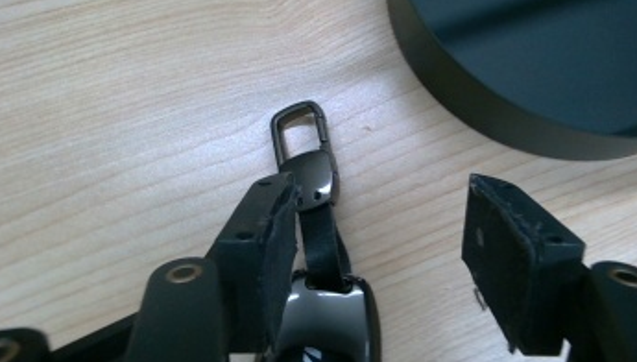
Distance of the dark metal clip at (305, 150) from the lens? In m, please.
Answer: approx. 0.156 m
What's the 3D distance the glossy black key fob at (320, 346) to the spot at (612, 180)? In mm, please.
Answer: approx. 125 mm
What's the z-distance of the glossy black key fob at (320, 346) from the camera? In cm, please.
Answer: approx. 13.0 cm
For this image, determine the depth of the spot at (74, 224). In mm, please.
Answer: approx. 157 mm
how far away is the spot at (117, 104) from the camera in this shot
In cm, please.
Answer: approx. 16.5 cm
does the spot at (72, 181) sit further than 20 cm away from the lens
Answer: no
